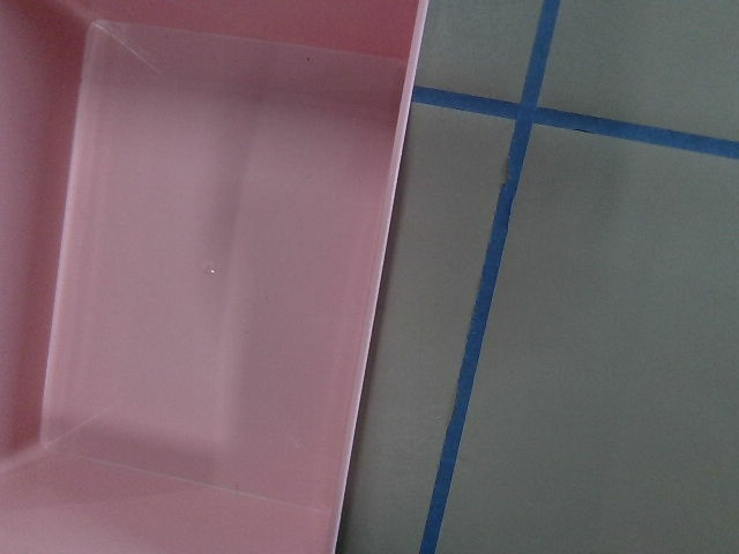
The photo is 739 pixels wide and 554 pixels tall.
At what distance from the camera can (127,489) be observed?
1.173 ft

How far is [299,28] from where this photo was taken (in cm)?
32.4

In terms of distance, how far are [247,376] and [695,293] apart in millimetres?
292

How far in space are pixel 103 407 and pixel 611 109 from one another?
1.286ft

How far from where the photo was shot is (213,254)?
35.9 centimetres

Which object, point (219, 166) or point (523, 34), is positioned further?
point (219, 166)

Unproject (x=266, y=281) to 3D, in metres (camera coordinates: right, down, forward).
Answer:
(-0.070, 0.004, 0.356)

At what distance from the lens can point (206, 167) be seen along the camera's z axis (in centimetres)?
35.5

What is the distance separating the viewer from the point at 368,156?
343mm

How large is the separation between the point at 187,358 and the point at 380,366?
0.133 metres

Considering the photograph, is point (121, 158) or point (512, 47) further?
point (121, 158)

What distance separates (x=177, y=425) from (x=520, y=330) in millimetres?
242

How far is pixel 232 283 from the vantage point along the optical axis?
359 millimetres

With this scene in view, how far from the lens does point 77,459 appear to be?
37.9 cm

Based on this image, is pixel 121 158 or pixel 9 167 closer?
pixel 9 167

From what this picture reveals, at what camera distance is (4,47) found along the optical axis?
0.310 meters

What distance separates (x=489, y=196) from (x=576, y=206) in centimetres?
5.4

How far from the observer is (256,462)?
367mm

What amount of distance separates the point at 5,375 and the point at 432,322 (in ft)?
0.924

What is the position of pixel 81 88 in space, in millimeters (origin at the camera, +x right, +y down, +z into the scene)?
(-196, -127, 361)

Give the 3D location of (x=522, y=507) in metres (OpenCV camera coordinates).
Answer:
(0.099, 0.152, 0.350)
